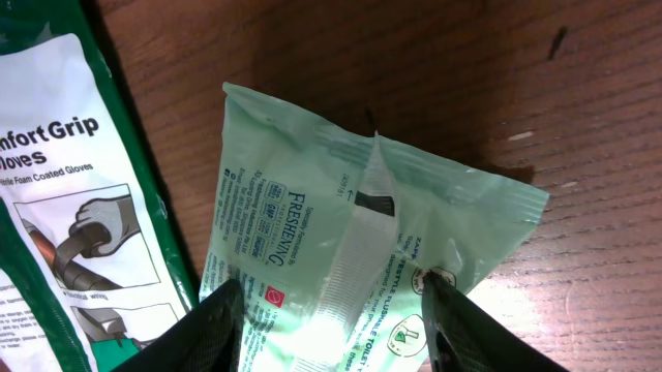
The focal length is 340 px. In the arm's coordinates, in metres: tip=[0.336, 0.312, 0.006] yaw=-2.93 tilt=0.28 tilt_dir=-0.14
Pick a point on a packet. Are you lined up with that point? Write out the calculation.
Packet: pixel (468, 211)
Going straight down, the gripper lands at: (327, 307)
Error right in the picture ≈ 0.034 m
Error up in the picture ≈ 0.031 m
Picture right, in the arm's axes = (cos(yaw), sin(yaw)) = (cos(-2.93), sin(-2.93)) = (-0.978, -0.210)
Picture up, in the arm's axes = (-sin(yaw), cos(yaw)) = (0.210, -0.978)
Move = error right × picture right + error up × picture up = 0.034 × (-0.978, -0.210) + 0.031 × (0.210, -0.978) = (-0.027, -0.037) m
Target = tip + move = (0.336, 0.312) + (-0.027, -0.037) = (0.309, 0.275) m
Distance to move = √((-0.027)² + (-0.037)²) = 0.046 m
Lined up (within 0.02 m)? 0.046 ≥ 0.02, so no
